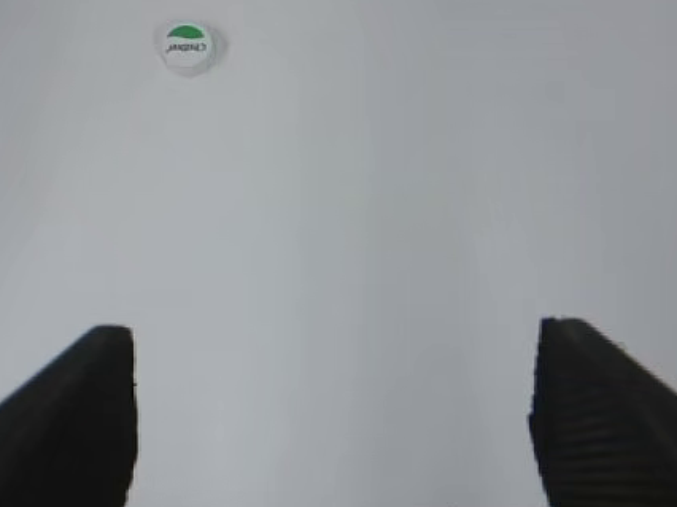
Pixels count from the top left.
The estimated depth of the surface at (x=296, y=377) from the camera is 16.5 inches.
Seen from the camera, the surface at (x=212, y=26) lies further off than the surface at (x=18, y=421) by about 15.0 inches.
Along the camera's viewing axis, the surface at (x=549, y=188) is 17.9 inches out.
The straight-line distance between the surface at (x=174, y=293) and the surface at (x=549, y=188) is 8.8 inches.
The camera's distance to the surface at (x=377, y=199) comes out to 17.6 inches.
